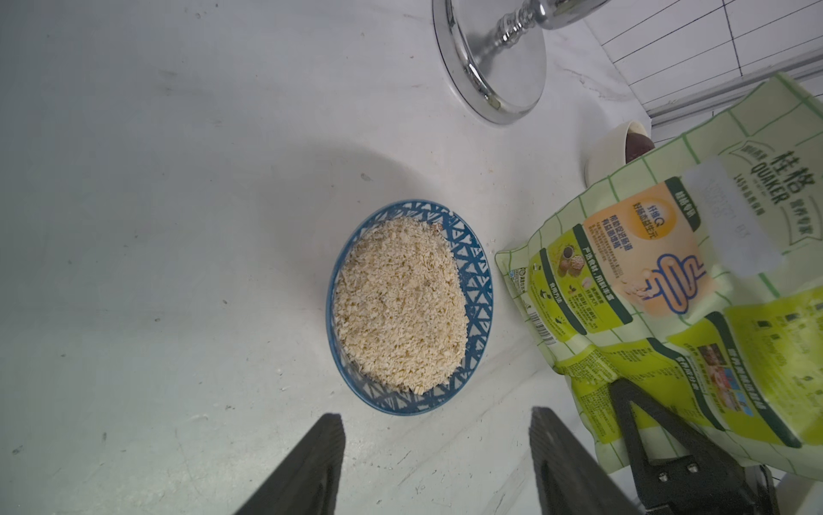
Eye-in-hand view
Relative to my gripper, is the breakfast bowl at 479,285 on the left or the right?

right

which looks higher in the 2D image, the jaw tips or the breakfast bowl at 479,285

The breakfast bowl at 479,285.

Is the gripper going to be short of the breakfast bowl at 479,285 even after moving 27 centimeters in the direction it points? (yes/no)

No.

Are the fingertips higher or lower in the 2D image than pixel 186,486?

Higher.

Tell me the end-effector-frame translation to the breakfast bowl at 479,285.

4.1 centimeters to the right, 2.3 centimeters down, 11.5 centimeters forward.

